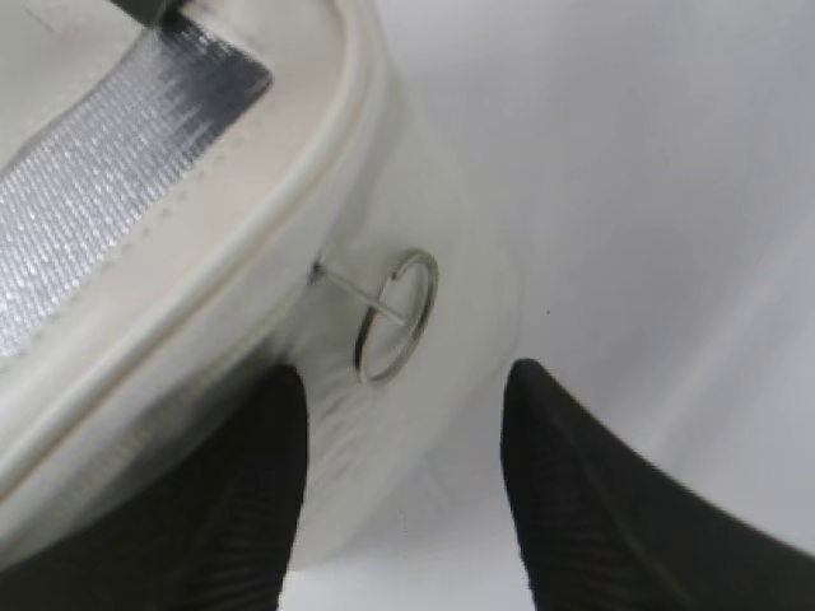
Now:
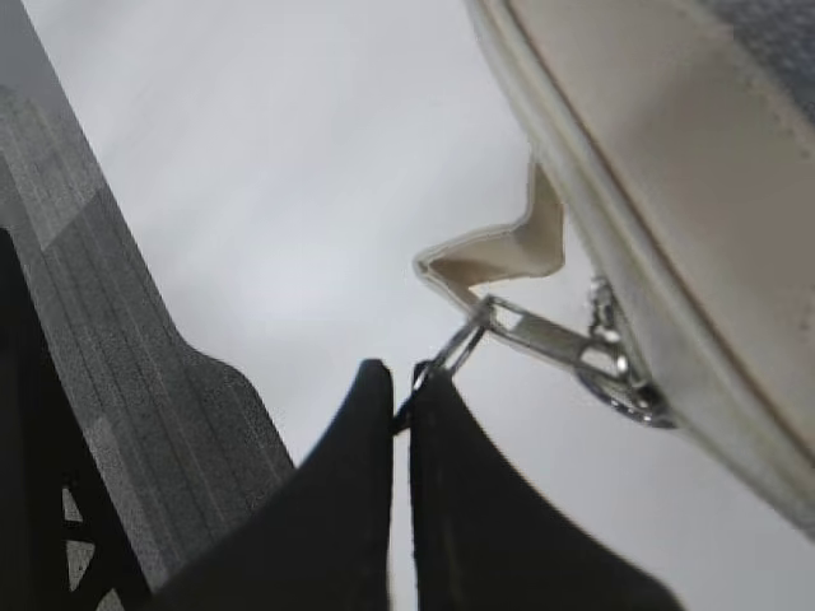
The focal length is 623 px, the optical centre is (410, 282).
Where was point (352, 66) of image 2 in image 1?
out of view
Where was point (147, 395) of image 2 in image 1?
out of view
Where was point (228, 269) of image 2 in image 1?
out of view
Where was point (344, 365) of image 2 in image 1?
out of view
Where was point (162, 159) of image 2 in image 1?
out of view
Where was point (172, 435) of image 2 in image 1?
out of view
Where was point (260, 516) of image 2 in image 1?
on the gripper
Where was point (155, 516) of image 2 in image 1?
out of view
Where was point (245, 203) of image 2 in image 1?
out of view
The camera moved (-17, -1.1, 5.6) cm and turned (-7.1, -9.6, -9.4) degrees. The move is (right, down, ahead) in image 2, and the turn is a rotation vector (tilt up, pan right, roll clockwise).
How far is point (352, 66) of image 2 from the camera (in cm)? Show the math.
In image 1: out of view, so can't triangulate
Depth ≈ 31.7 cm
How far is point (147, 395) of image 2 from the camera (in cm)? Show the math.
In image 1: out of view, so can't triangulate
Depth ≈ 118.4 cm
